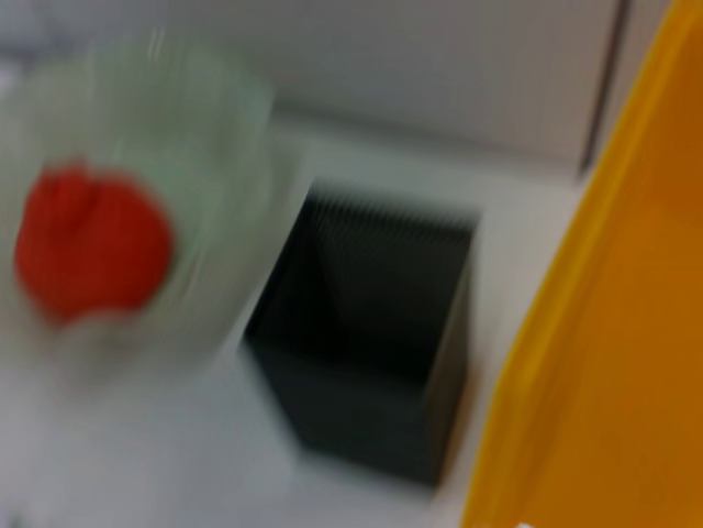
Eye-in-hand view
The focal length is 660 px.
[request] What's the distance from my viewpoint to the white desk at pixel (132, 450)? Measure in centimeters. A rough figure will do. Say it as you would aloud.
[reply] Thirty-four centimetres.
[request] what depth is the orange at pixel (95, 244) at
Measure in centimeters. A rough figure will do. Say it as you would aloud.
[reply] Thirty-five centimetres.
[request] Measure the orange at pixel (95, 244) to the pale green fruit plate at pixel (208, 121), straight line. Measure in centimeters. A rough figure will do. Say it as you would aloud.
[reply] Twelve centimetres.
